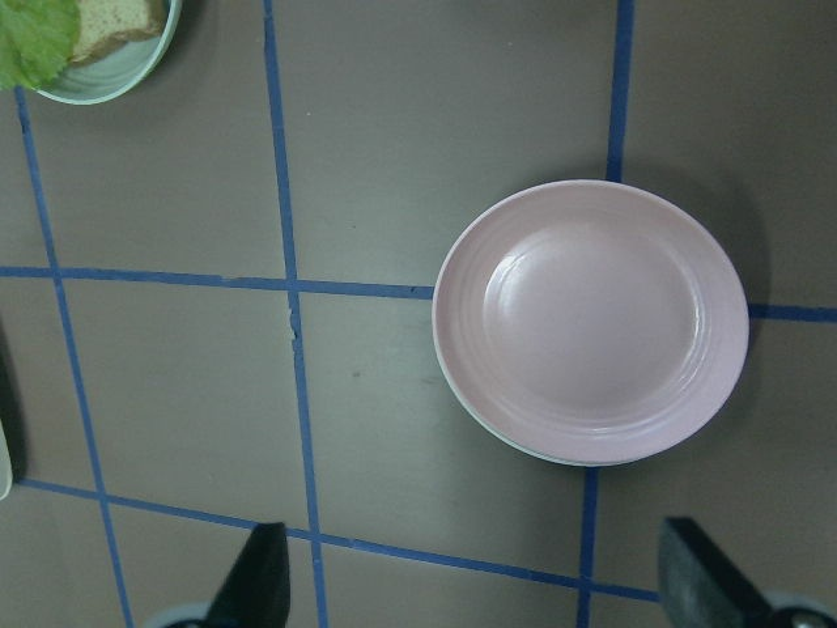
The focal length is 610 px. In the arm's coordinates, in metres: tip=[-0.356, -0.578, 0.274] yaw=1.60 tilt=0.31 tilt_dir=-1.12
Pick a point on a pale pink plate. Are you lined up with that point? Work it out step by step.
Pale pink plate: at (591, 323)
Spot straight below the gripper: (556, 303)
Gap right in the image ≈ 0.025 m
Gap up in the image ≈ -0.015 m
Image right, in the arm's axes = (cos(yaw), sin(yaw)) = (cos(1.60), sin(1.60)) = (-0.029, 1.000)
Image up, in the arm's axes = (-sin(yaw), cos(yaw)) = (-1.000, -0.029)
Move = gap right × image right + gap up × image up = 0.025 × (-0.029, 1.000) + (-0.015) × (-1.000, -0.029) = (0.014, 0.025) m
Goal = tip + move = (-0.356, -0.578) + (0.014, 0.025) = (-0.342, -0.553) m
Length of the move = √(0.014² + 0.025²) = 0.029 m
Lined up (within 0.02 m)? 0.029 ≥ 0.02, so no
